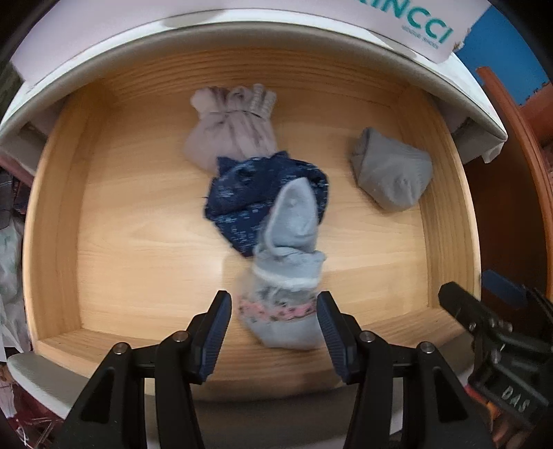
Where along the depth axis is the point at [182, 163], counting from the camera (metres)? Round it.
0.19 meters

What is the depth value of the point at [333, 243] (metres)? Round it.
0.20 meters

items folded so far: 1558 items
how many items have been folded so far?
1558 items have been folded so far.

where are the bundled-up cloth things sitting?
in the open wooden drawer

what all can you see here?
a light wood drawer holding mauve, navy, grey and pale blue-grey cloth bundles, with black gripper fingers in front and part of a white box with green letters up top.

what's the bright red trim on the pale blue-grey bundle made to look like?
the trim is pink, not bright red

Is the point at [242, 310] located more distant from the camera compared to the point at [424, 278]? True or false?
false

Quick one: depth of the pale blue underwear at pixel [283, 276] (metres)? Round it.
0.14 meters

